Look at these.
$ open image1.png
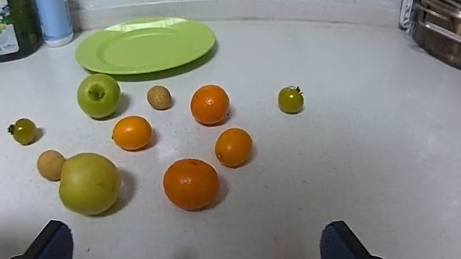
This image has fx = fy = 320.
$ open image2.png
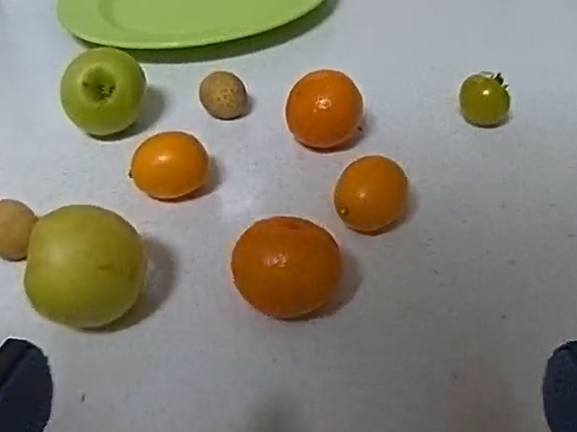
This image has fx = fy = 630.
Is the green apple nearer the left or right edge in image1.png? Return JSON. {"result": "left"}
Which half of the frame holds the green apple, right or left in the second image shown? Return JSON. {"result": "left"}
